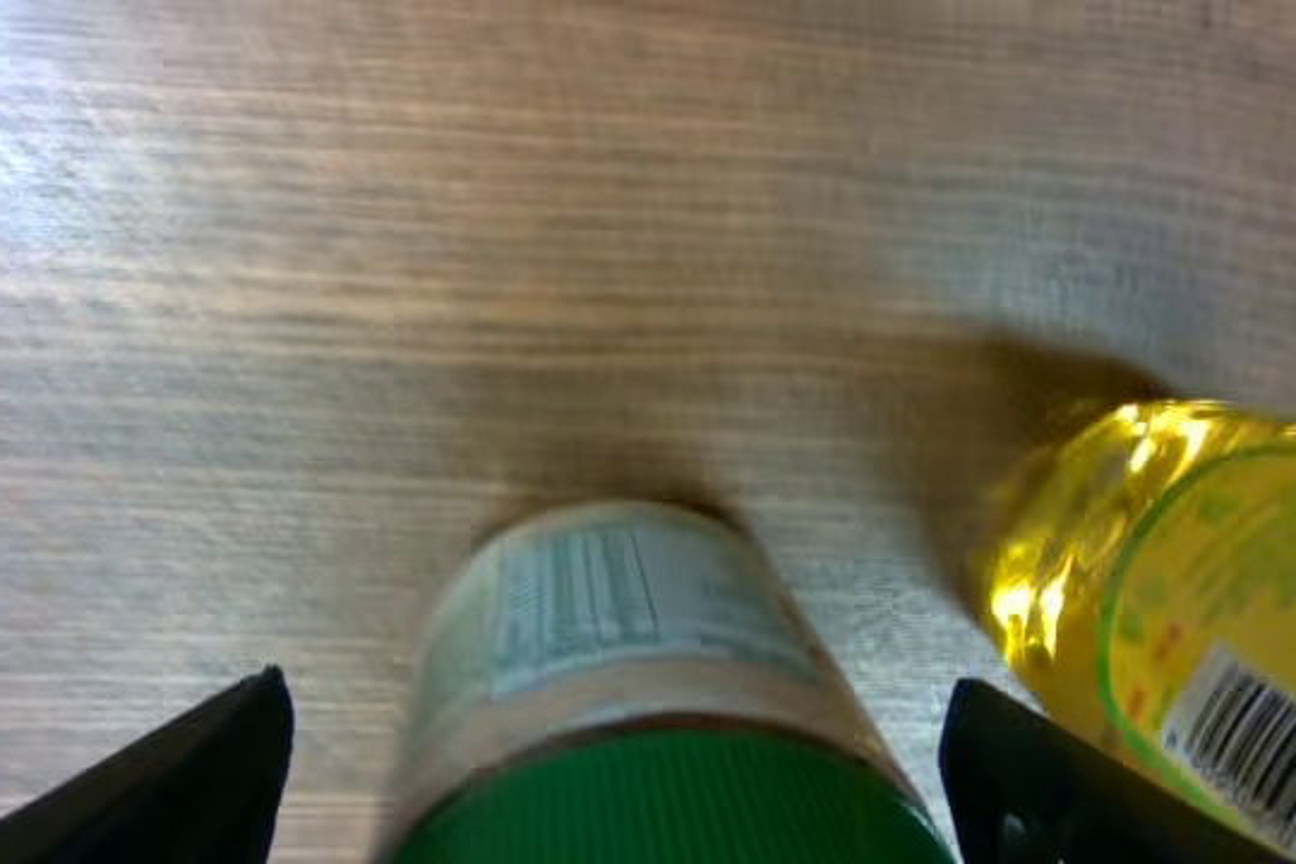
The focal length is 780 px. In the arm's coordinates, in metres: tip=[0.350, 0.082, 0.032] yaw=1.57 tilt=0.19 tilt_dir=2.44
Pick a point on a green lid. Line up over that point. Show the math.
Green lid: pixel (668, 805)
Going straight down, the gripper lands at: (586, 562)
Error right in the image ≈ 0.003 m
Error up in the image ≈ 0.007 m, ignoring height (the point only appears below the landing spot because of the viewpoint)
Image right, in the arm's axes = (cos(yaw), sin(yaw)) = (cos(1.57), sin(1.57)) = (0.001, 1.000)
Image up, in the arm's axes = (-sin(yaw), cos(yaw)) = (-1.000, 0.001)
Move = error right × image right + error up × image up = 0.003 × (0.001, 1.000) + 0.007 × (-1.000, 0.001) = (-0.007, 0.003) m
Goal = tip + move = (0.350, 0.082) + (-0.007, 0.003) = (0.343, 0.085) m
Distance to move = √((-0.007)² + 0.003²) = 0.008 m
Lined up already (within 0.02 m)? 0.008 < 0.02, so yes
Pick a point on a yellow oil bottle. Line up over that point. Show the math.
Yellow oil bottle: pixel (1201, 603)
Going straight down, the gripper lands at: (586, 562)
Error right in the image ≈ 0.079 m
Error up in the image ≈ 0.009 m, ignoring height (the point only appears below the landing spot because of the viewpoint)
Image right, in the arm's axes = (cos(yaw), sin(yaw)) = (cos(1.57), sin(1.57)) = (0.001, 1.000)
Image up, in the arm's axes = (-sin(yaw), cos(yaw)) = (-1.000, 0.001)
Move = error right × image right + error up × image up = 0.079 × (0.001, 1.000) + 0.009 × (-1.000, 0.001) = (-0.009, 0.079) m
Goal = tip + move = (0.350, 0.082) + (-0.009, 0.079) = (0.341, 0.161) m
Distance to move = √((-0.009)² + 0.079²) = 0.080 m
Lined up already (within 0.02 m)? 0.080 ≥ 0.02, so no
